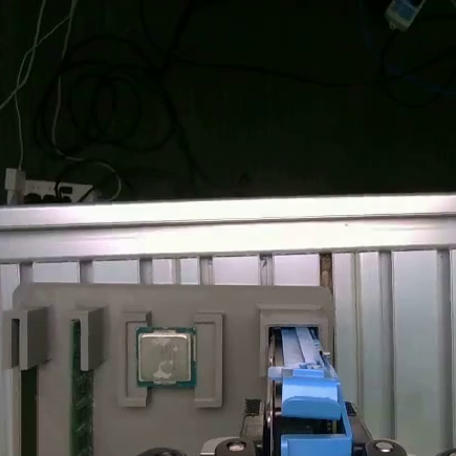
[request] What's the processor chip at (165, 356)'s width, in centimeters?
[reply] From the image, the width of the processor chip at (165, 356) is estimated at 3.6 centimeters.
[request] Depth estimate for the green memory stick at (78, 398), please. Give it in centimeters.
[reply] The estimated depth of the green memory stick at (78, 398) from the camera is 25.0 centimeters.
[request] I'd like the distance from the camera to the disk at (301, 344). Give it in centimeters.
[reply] In camera coordinates, the disk at (301, 344) has a depth of 19.4 centimeters.
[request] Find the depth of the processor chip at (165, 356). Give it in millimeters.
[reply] In camera coordinates, the processor chip at (165, 356) has a depth of 256 millimeters.
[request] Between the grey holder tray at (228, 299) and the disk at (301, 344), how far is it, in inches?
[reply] The actual distance between the disk at (301, 344) and the grey holder tray at (228, 299) is close to 3.4 inches.
